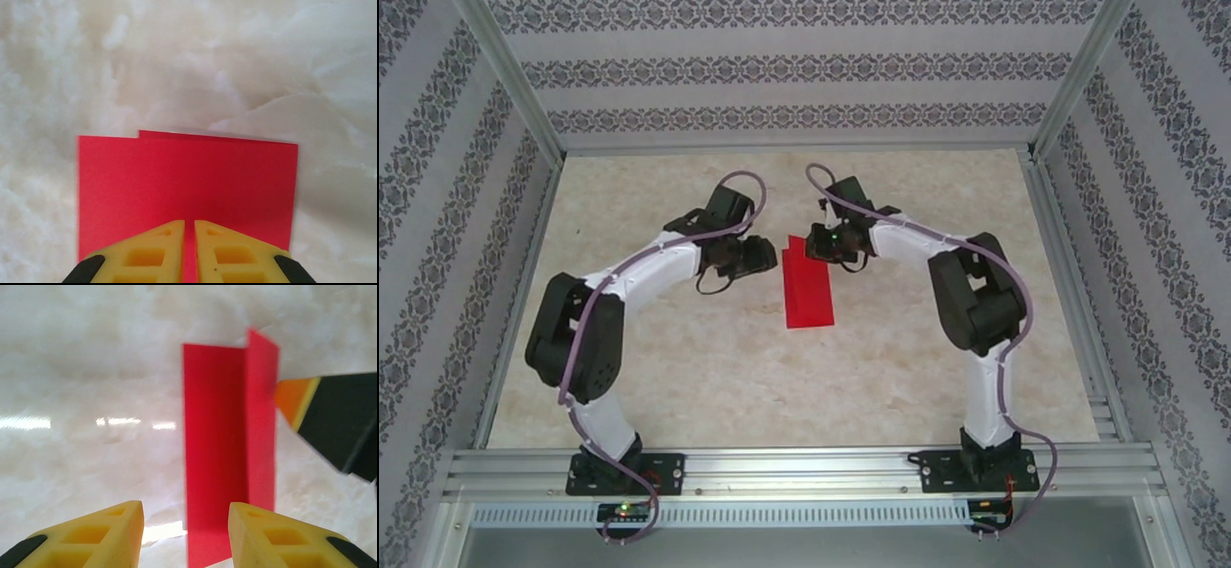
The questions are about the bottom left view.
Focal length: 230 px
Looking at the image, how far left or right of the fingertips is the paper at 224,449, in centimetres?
3.2 cm to the right.

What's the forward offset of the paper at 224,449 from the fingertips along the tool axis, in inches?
4.0 in.

